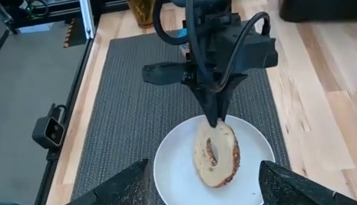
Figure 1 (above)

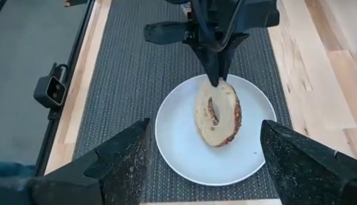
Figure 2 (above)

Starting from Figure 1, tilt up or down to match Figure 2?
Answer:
Down.
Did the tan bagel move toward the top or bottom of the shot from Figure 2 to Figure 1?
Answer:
Bottom.
